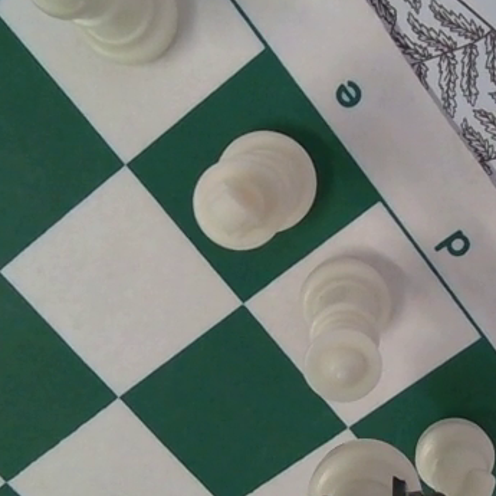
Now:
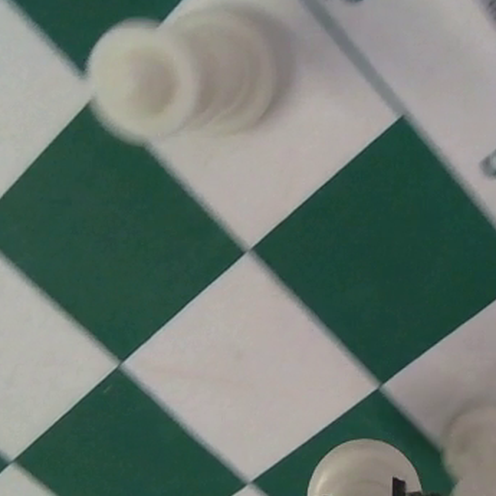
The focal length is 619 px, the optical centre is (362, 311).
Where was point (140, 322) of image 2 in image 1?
[249, 477]
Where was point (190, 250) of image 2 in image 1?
[300, 424]
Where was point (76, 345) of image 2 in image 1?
[191, 493]
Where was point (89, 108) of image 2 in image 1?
[234, 315]
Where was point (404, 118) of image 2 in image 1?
[482, 340]
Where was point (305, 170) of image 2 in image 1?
[401, 371]
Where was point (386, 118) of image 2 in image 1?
[468, 339]
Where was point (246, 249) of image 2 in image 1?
[347, 426]
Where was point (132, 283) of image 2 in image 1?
[247, 447]
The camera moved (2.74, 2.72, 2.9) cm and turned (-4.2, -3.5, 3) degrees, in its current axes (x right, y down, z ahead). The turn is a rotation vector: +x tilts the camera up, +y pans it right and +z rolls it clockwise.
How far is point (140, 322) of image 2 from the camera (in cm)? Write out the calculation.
Match in image 1: (249, 477)
Lens distortion: small
Corrected for the turn = (249, 477) rotated by (4.2, 3.5, -3) degrees = (297, 433)
Disparity in x = 297 − 140 = 157 px
Pixels from centre = 297 − 362 = -65 px
Depth = (focal length × move right − pixels from centre × move ahead) / disparity = (619 × 2.74 − (-65) × 2.9) / 157 = (1696.06 − (-188.5)) / 157 = 1884.56 / 157 = 12.0 cm
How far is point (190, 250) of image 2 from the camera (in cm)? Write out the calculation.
Match in image 1: (300, 424)
Lens distortion: small
Corrected for the turn = (300, 424) rotated by (4.2, 3.5, -3) degrees = (343, 379)
Disparity in x = 343 − 190 = 153 px
Pixels from centre = 343 − 362 = -19 px
Depth = (focal length × move right − pixels from centre × move ahead) / disparity = (619 × 2.74 − (-19) × 2.9) / 153 = (1696.06 − (-55.1)) / 153 = 1751.16 / 153 = 11.4 cm
